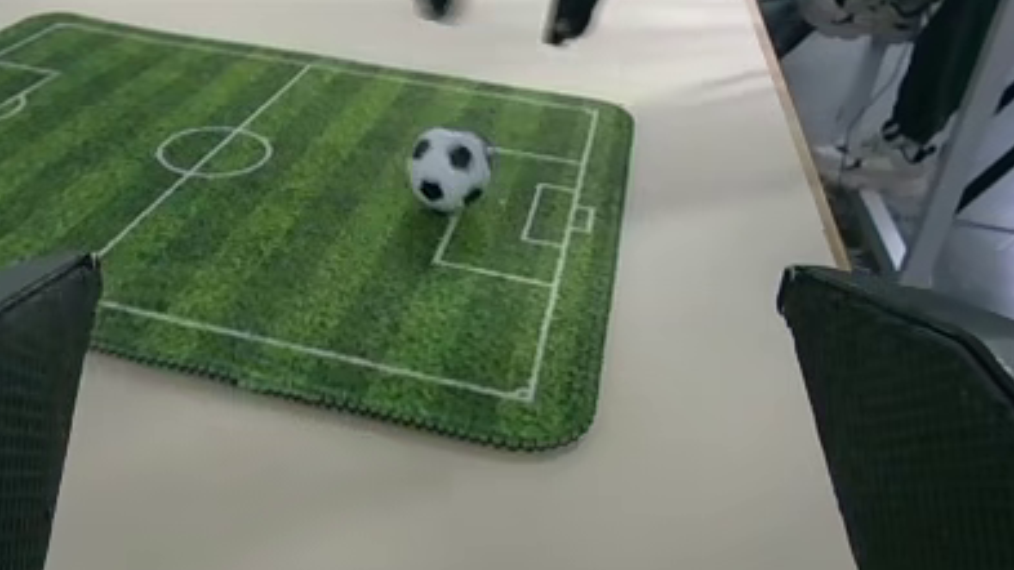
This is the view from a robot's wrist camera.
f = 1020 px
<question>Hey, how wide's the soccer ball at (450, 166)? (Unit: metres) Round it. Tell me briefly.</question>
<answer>Width-wise, the soccer ball at (450, 166) comes in at 0.02 metres.</answer>
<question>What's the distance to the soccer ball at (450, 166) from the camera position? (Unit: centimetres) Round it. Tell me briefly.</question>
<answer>From where the picture was taken, the soccer ball at (450, 166) is about 26 centimetres away.</answer>
